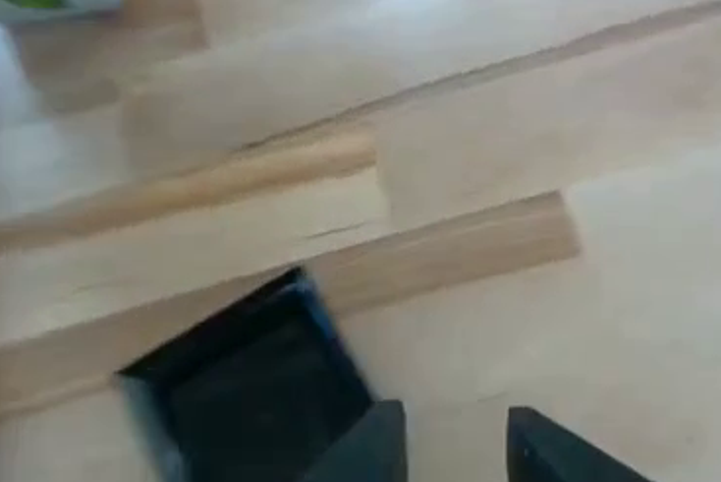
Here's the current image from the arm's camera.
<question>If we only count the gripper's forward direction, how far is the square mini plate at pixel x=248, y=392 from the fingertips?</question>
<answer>About 0.067 m.</answer>
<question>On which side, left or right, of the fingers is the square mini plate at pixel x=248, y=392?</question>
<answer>From what I can see, left.</answer>
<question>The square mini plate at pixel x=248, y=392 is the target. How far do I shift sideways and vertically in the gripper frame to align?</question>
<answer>Move 0.055 m to the left and 0.026 m down.</answer>
